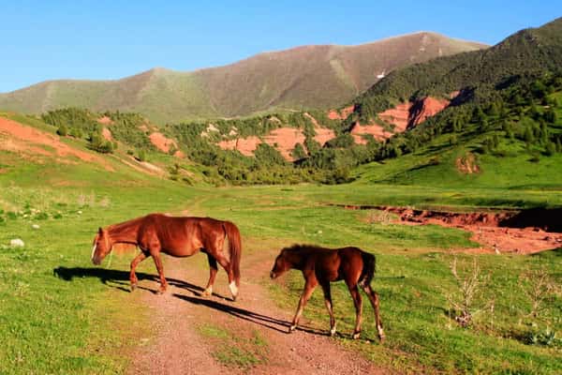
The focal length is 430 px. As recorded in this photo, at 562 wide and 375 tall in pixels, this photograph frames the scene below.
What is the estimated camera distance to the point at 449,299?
17.5 meters

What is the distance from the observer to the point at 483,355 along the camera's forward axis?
36.6ft

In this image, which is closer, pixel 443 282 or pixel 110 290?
pixel 110 290

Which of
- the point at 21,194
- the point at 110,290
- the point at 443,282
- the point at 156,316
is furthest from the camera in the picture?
the point at 21,194

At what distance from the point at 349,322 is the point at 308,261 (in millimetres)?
3014

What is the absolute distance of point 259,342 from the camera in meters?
11.7

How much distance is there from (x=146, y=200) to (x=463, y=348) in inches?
2902

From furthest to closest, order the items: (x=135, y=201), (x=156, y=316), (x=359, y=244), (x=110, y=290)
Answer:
(x=135, y=201), (x=359, y=244), (x=110, y=290), (x=156, y=316)

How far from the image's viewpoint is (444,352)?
37.0 feet

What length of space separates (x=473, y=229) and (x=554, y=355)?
42.9 meters

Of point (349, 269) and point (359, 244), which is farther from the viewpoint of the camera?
point (359, 244)

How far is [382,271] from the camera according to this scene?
83.6 ft

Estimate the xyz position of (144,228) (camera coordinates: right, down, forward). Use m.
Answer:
(-5.14, 1.54, 16.16)

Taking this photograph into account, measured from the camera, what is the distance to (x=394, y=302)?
58.4 ft

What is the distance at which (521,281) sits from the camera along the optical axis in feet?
80.7

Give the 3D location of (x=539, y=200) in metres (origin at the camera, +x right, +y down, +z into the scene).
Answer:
(38.39, 1.88, 63.75)

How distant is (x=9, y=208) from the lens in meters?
45.0

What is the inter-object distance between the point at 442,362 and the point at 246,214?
5216 cm

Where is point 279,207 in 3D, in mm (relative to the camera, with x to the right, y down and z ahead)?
(-245, 3516, 74812)

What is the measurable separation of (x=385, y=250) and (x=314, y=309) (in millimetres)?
21652

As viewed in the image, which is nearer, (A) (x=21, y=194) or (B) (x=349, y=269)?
(B) (x=349, y=269)

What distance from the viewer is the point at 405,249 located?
122 feet

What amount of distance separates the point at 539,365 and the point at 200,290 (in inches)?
476
